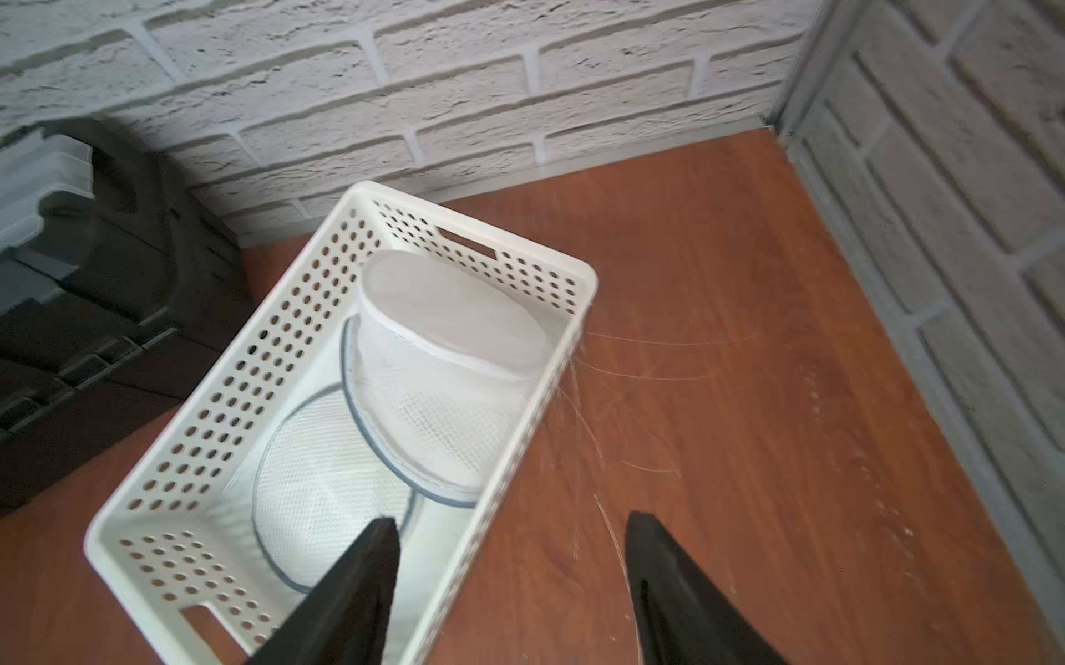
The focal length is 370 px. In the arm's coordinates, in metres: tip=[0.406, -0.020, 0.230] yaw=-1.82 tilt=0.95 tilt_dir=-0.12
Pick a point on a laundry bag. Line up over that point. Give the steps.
Laundry bag: pixel (445, 368)
Going straight down, the gripper lands at: (564, 534)
Error right in the image ≈ -0.074 m
Error up in the image ≈ 0.097 m
Image right, in the arm's axes = (cos(yaw), sin(yaw)) = (cos(-1.82), sin(-1.82)) = (-0.247, -0.969)
Image up, in the arm's axes = (-sin(yaw), cos(yaw)) = (0.969, -0.247)
Move = error right * image right + error up * image up = -0.074 * (-0.247, -0.969) + 0.097 * (0.969, -0.247) = (0.112, 0.048) m
Target = tip + move = (0.406, -0.020) + (0.112, 0.048) = (0.518, 0.028) m
Length of the move = sqrt(0.112^2 + 0.048^2) = 0.122 m
Already lined up (within 0.02 m)? 0.122 >= 0.02, so no
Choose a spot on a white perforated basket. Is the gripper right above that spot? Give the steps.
White perforated basket: pixel (229, 368)
Going straight down, the gripper lands at: (564, 534)
Error right in the image ≈ -0.269 m
Error up in the image ≈ 0.112 m
Image right, in the arm's axes = (cos(yaw), sin(yaw)) = (cos(-1.82), sin(-1.82)) = (-0.247, -0.969)
Image up, in the arm's axes = (-sin(yaw), cos(yaw)) = (0.969, -0.247)
Move = error right * image right + error up * image up = -0.269 * (-0.247, -0.969) + 0.112 * (0.969, -0.247) = (0.175, 0.233) m
Target = tip + move = (0.406, -0.020) + (0.175, 0.233) = (0.581, 0.213) m
Length of the move = sqrt(0.175^2 + 0.233^2) = 0.291 m
Lined up (within 0.02 m)? 0.291 >= 0.02, so no
